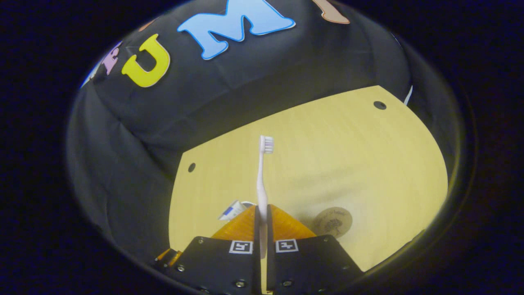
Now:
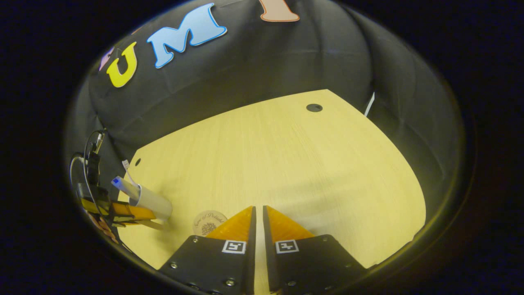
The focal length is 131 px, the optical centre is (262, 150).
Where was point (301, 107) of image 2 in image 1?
[369, 104]
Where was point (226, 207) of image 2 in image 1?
[347, 200]
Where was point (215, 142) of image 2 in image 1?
[307, 139]
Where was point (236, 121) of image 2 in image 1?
[316, 116]
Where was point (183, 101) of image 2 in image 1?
[247, 96]
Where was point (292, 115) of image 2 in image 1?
[366, 112]
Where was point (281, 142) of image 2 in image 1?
[371, 138]
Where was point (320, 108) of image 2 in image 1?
[384, 106]
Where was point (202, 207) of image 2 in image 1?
[323, 205]
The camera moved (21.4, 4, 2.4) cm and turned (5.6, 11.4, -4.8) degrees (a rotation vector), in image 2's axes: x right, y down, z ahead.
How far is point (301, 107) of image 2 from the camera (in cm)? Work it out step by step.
Match in image 1: (369, 104)
Lens distortion: too large to triangulate
Estimated depth ≈ 42.6 cm
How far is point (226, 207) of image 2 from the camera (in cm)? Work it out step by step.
Match in image 1: (347, 200)
Lens distortion: too large to triangulate
Estimated depth ≈ 24.2 cm
